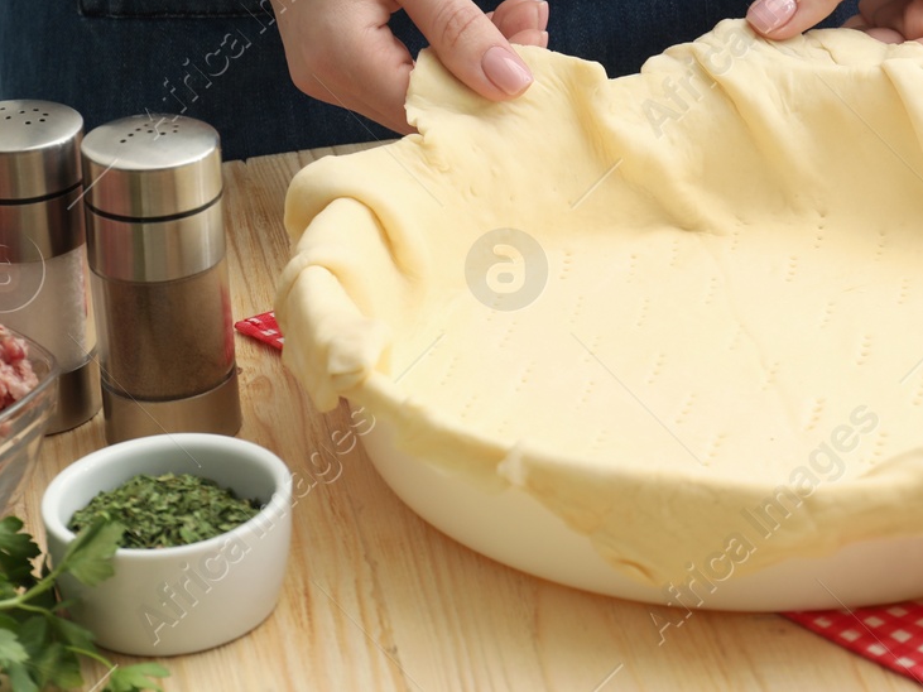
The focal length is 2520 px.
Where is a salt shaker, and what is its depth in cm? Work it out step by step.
Pixel: (160, 277)
Edge pixels: (144, 115), (177, 429)
Size in the image = sqrt((177 - 144)**2 + (429 - 115)**2) = 316 px
Actual size ~ 10.1 cm
Distance from the camera = focal length * actual size / size in the image = 2520 * 10.1 / 316 = 80.5 cm
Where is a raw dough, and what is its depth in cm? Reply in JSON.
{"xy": [787, 303], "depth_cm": 88.4}
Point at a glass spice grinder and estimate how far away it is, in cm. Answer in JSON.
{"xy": [28, 234], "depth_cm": 82.4}
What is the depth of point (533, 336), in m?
0.857
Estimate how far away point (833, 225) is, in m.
0.941
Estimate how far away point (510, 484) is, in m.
0.738
